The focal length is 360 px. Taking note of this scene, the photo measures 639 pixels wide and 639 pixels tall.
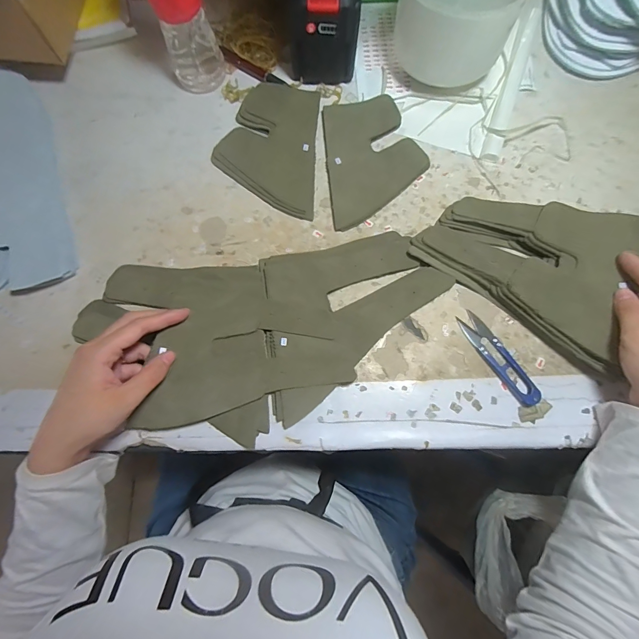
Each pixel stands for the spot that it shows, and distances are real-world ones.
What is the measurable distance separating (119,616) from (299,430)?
0.178 meters

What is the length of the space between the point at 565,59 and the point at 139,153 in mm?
513

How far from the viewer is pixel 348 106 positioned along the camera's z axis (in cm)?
42.1

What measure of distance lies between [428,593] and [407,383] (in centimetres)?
92.9

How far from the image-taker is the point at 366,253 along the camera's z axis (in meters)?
0.369

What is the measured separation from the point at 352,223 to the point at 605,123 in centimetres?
31.2

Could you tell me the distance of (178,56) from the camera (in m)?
0.402

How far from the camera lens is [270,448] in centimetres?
33.0

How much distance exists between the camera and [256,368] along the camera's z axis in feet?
1.118

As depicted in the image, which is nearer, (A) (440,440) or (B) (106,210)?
(A) (440,440)

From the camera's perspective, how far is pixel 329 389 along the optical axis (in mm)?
343

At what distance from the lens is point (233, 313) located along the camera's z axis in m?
0.349

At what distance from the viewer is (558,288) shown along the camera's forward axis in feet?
1.084

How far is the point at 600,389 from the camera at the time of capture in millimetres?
342

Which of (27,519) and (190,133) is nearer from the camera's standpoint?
(27,519)

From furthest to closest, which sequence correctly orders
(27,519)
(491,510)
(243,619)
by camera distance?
(491,510) > (27,519) > (243,619)

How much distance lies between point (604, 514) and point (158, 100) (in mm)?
612

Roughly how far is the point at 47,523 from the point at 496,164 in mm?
541

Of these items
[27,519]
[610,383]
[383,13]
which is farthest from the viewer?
[383,13]

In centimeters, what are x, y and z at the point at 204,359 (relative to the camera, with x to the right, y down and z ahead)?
(-10.8, 3.8, 33.6)

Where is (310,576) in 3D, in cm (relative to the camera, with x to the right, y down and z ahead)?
(-0.5, 15.7, 21.7)

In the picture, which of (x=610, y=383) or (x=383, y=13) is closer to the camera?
(x=610, y=383)

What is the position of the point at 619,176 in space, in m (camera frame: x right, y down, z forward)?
(0.327, -0.156, 0.389)
